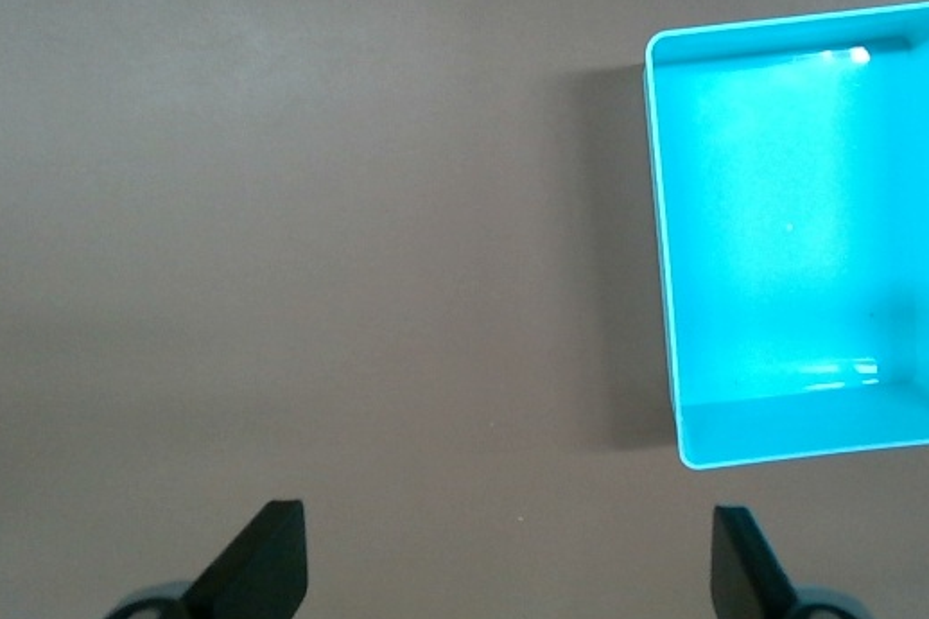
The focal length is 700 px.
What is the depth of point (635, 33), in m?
0.57
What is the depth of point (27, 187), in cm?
59.1
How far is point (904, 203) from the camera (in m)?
0.59
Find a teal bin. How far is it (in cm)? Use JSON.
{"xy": [822, 144], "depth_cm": 58.7}
